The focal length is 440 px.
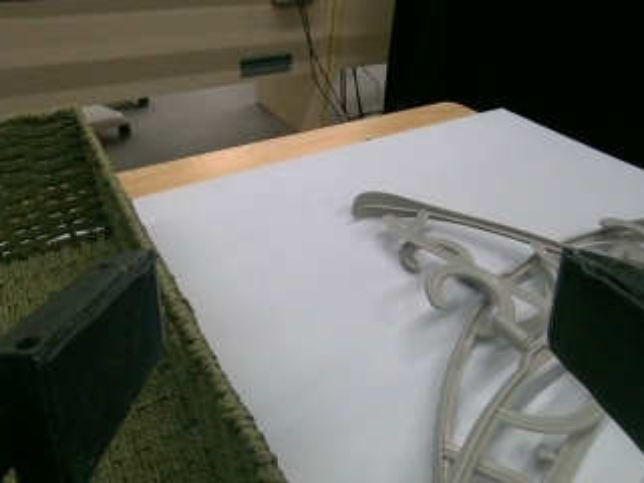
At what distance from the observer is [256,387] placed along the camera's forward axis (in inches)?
11.03

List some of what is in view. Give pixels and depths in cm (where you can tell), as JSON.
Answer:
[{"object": "basket wall", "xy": [186, 333], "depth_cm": 16.4}, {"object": "hangers", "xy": [488, 292]}]

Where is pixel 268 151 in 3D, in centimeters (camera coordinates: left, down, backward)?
(7.0, -11.7, -56.7)

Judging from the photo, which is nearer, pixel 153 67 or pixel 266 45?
pixel 153 67

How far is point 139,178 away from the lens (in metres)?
0.492

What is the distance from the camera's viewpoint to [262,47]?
1510mm

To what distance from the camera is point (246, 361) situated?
29.5cm

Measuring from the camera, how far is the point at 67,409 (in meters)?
0.062

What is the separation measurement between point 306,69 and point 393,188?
1319 millimetres

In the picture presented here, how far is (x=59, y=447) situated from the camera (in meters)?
0.061

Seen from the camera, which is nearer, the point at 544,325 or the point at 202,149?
the point at 544,325

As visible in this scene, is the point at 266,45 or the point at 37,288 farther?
the point at 266,45

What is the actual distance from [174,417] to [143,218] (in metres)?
0.220

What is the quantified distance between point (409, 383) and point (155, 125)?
189.7 cm

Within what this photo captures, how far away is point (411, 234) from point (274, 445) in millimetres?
230

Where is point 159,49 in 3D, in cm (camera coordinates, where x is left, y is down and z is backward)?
(50.1, -59.4, -133.0)

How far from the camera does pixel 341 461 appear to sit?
24.8 cm

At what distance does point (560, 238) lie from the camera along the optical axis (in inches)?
17.36
